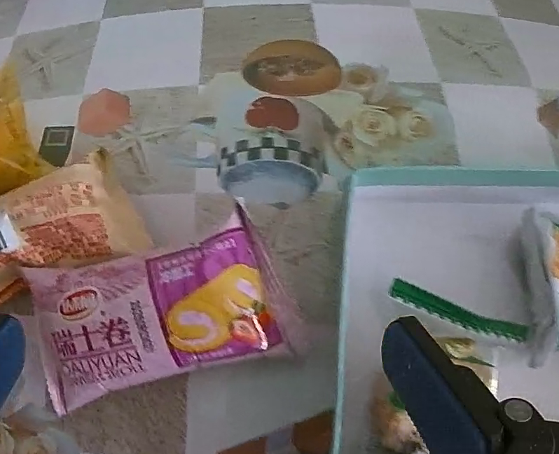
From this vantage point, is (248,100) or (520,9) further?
(520,9)

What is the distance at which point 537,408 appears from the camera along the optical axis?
166mm

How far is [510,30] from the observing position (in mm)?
238

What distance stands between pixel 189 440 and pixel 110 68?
0.201 m

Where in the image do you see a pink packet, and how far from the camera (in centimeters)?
[163,321], 14.4 centimeters

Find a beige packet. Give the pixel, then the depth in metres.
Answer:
[45, 230], 0.154 metres

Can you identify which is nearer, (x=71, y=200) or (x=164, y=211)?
(x=71, y=200)

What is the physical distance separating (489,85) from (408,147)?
0.074m

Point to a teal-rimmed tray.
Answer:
(349, 314)

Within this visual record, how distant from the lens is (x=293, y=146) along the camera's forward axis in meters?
0.208

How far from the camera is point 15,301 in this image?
178 mm

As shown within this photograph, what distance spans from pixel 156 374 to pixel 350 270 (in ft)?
0.299

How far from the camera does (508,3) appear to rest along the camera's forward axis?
0.248 meters

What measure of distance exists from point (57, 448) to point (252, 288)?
0.118m

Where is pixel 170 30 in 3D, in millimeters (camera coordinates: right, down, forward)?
(-62, -117, 231)

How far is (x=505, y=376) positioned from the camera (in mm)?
172

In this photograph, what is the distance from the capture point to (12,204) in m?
0.153

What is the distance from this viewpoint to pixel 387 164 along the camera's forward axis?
20.5 cm

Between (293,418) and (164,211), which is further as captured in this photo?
(164,211)

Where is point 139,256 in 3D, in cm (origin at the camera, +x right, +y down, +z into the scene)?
(-5.1, 1.2, 15.4)
